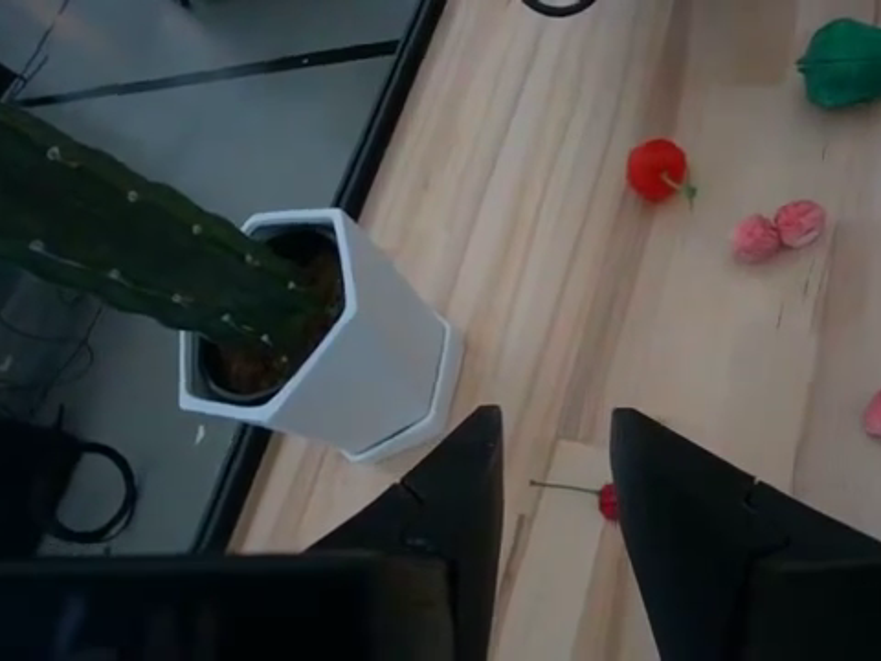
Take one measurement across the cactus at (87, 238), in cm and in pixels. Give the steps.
Real span ≈ 5.7 cm
Opposite edges: (63, 285), (125, 166)
Span in pixels = √((125 - 63)² + (285 - 166)²) = 134 px
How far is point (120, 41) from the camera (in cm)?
326.9
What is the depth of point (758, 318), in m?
0.348
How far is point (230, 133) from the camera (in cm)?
237.6
